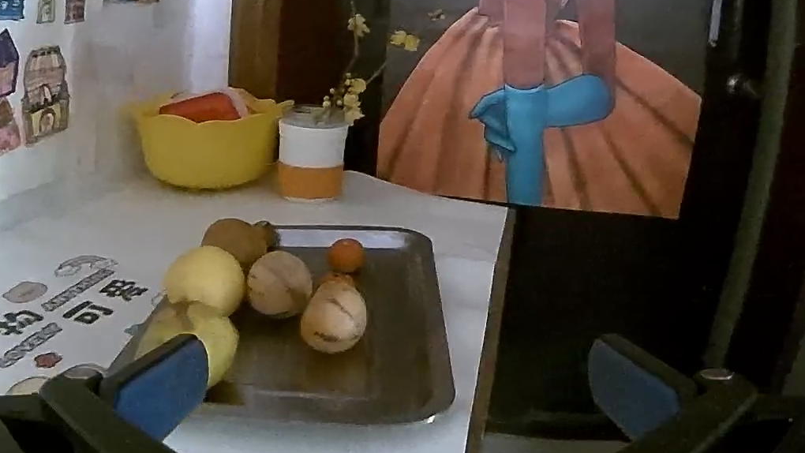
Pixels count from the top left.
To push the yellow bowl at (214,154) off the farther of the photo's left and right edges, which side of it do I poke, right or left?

left

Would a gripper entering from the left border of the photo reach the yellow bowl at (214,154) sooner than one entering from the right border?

yes

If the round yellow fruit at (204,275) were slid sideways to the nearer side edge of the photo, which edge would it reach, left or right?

left

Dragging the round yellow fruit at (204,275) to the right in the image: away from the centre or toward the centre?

toward the centre

